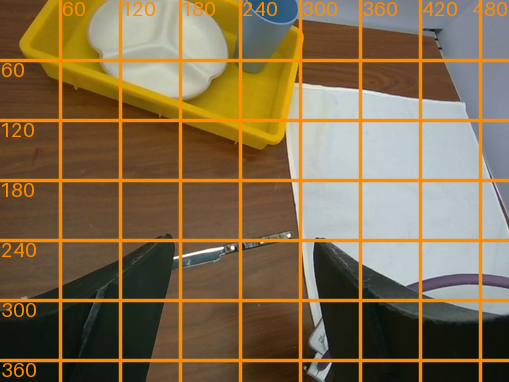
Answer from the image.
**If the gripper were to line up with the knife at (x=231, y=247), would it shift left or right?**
left

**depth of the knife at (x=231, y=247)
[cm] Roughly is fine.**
46 centimetres

